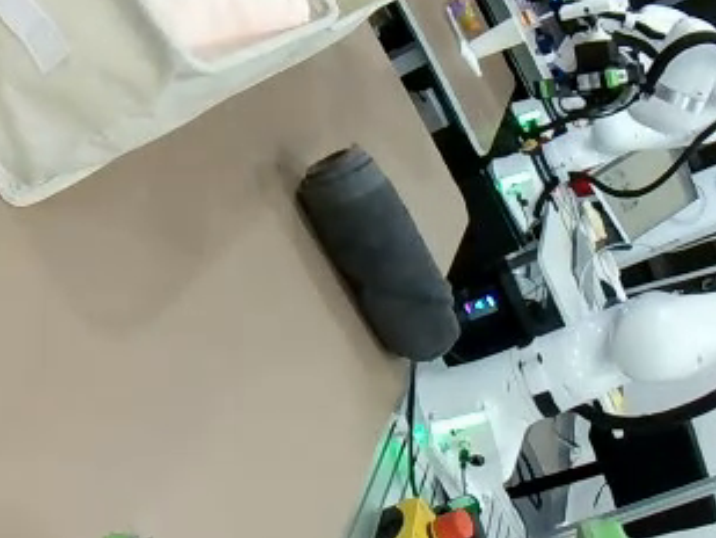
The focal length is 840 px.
(1) Tell me the distance between the camera and the grey towel. Report lengths in centimetres. Roughly is fine. If something is missing from the image, reply 'n/a'.
Solution: 73
